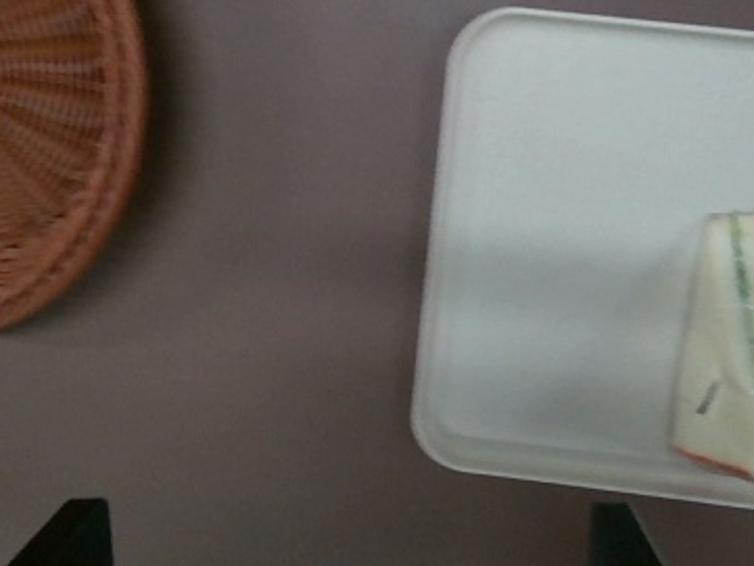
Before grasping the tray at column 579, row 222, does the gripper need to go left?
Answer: No
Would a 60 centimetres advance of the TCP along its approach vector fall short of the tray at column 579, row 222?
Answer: No
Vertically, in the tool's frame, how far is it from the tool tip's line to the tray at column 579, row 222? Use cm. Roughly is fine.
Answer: Up 2 centimetres
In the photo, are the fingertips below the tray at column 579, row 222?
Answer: Yes
